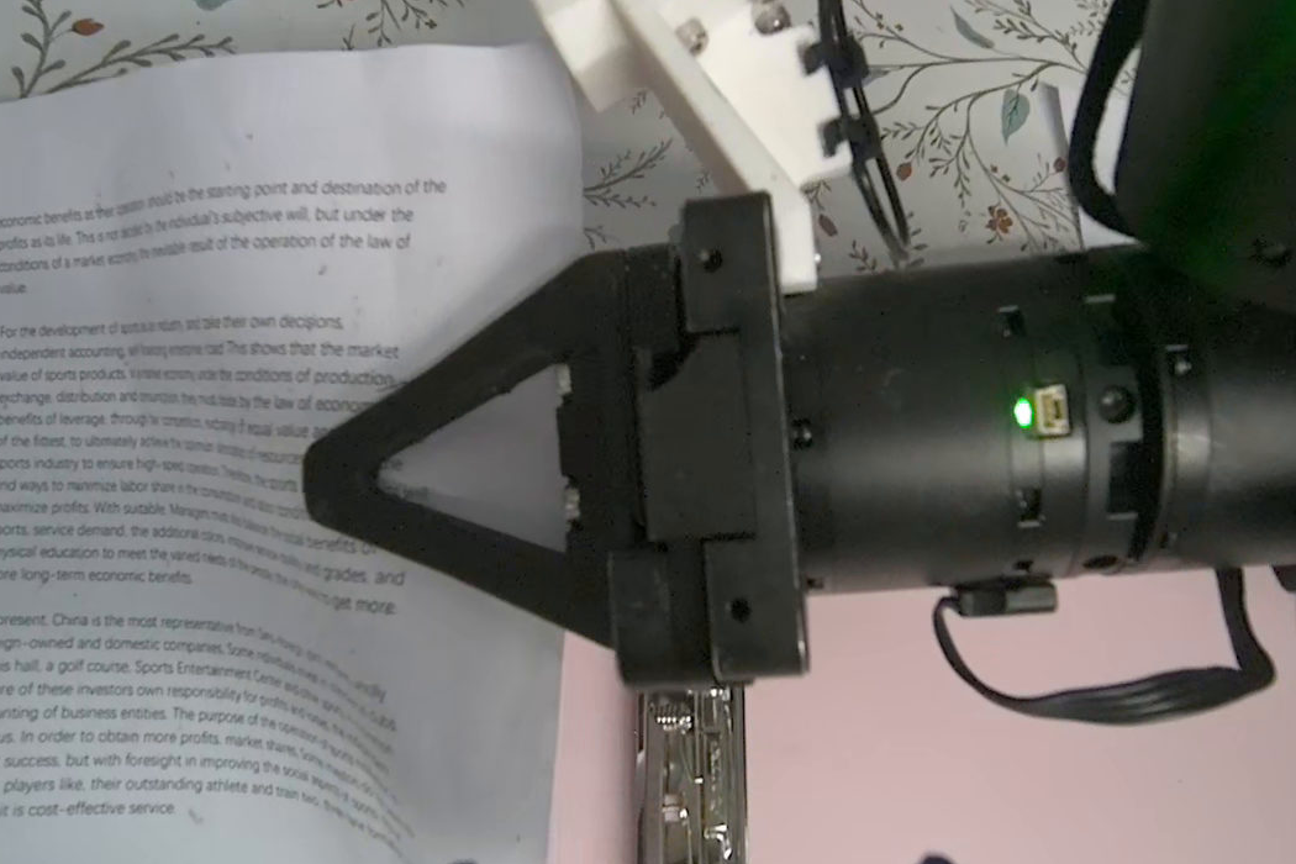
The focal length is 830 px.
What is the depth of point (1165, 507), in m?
0.13
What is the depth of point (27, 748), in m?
0.22
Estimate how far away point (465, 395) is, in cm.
16.1
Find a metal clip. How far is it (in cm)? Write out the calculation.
Position in the image: (689, 723)
Edges: (638, 840), (745, 838)
Size in pixels = √((745 - 638)² + (840 - 838)²) = 107 px
Physical size ≈ 3.0 cm
Distance = focal length × physical size / size in pixels = 830 × 3.0 / 107 = 23.3 cm
